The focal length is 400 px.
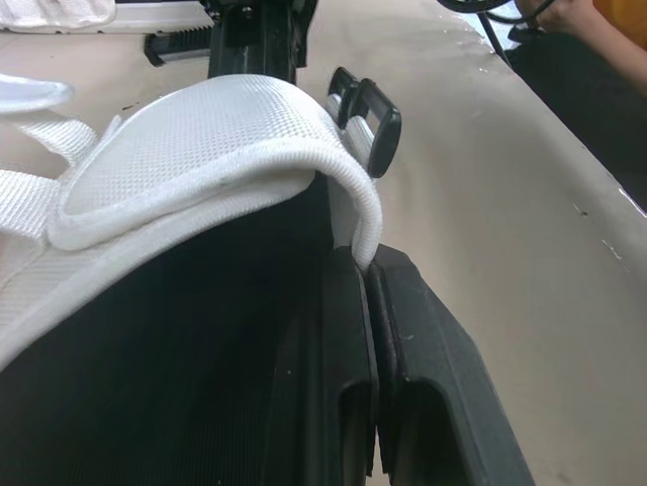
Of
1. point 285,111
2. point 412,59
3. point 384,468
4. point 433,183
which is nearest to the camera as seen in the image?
point 384,468

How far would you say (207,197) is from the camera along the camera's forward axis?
72 mm

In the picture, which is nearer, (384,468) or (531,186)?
(384,468)

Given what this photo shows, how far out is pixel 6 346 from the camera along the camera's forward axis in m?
0.078

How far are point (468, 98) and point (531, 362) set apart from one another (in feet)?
0.642

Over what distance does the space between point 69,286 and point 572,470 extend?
12.4 cm

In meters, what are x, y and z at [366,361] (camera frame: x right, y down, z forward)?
(0.006, 0.018, 0.058)

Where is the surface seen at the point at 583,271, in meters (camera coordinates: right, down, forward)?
(0.099, 0.011, 0.151)

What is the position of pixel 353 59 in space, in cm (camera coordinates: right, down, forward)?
(2.2, -14.4, 31.3)

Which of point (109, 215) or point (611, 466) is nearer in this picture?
point (109, 215)

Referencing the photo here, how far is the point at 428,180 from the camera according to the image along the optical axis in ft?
0.637

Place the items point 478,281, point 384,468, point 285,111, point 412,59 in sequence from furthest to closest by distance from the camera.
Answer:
point 412,59 → point 478,281 → point 285,111 → point 384,468

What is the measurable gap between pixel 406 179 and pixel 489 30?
231mm

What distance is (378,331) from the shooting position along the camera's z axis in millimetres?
64

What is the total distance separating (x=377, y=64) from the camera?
0.306 meters

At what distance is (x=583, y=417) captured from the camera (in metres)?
0.111

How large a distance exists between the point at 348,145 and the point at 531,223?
4.55 inches

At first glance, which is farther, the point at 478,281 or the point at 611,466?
the point at 478,281

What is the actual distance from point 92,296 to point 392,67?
28.5 centimetres

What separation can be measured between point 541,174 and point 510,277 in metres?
0.078

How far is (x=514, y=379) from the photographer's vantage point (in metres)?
0.119

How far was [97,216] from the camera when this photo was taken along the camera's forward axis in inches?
2.84

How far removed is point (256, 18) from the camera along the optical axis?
6.57 inches
